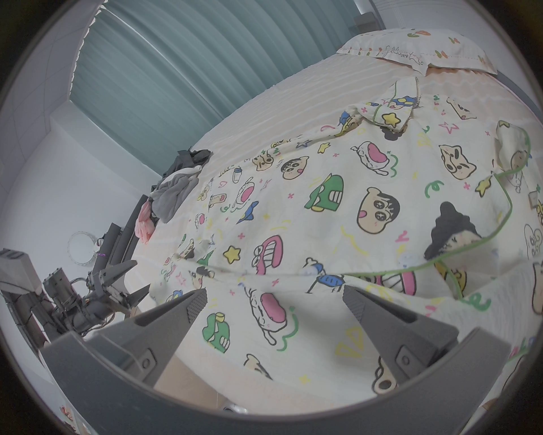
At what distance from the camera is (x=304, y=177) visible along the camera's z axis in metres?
0.187

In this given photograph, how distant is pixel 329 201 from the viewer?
0.474 feet

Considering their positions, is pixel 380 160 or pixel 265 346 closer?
pixel 265 346

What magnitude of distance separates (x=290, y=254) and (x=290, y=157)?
0.170m

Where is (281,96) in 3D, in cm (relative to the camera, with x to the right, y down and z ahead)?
(4.5, -52.2, 51.9)

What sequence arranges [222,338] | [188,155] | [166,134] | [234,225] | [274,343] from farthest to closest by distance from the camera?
[166,134]
[188,155]
[234,225]
[222,338]
[274,343]

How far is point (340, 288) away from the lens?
88 mm

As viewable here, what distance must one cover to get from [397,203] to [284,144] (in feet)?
0.626

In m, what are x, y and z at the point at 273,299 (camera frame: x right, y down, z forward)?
(0.003, 0.071, 0.118)

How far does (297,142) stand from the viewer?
226 millimetres

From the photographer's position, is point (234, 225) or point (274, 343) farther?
point (234, 225)

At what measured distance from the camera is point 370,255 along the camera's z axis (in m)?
0.097

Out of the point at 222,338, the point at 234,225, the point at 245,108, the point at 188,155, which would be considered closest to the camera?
the point at 222,338

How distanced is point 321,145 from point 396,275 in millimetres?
197

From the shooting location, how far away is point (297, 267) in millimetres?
131

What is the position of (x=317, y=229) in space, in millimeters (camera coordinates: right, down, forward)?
(45, 11, 139)

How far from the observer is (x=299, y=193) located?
0.563 feet

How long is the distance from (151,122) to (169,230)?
1887 millimetres

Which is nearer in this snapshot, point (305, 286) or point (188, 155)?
point (305, 286)

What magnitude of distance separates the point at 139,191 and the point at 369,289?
2847mm

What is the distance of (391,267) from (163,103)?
6.914 ft

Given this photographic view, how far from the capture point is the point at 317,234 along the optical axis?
136 mm

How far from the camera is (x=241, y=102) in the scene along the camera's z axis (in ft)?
3.955
